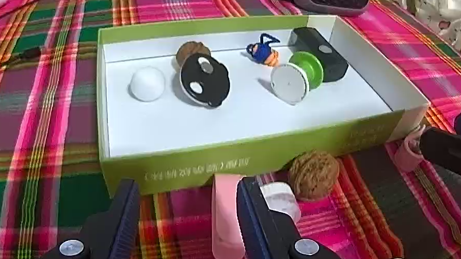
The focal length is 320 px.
to get centred horizontally in the frame, the white ball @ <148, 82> needs to go right.
In this photo, the way the box @ <162, 135> must go, left or right, to reach the blue-orange toy is right.
Horizontal move in the image needed to bring the white ball to the green spool: right.
Looking at the image, the white ball is positioned relative to the box @ <162, 135> in this vertical direction: up.
Vertical direction in the photo, the blue-orange toy to the box @ <162, 135>: down.
Vertical direction in the photo, the green spool to the box @ <162, 135>: down.
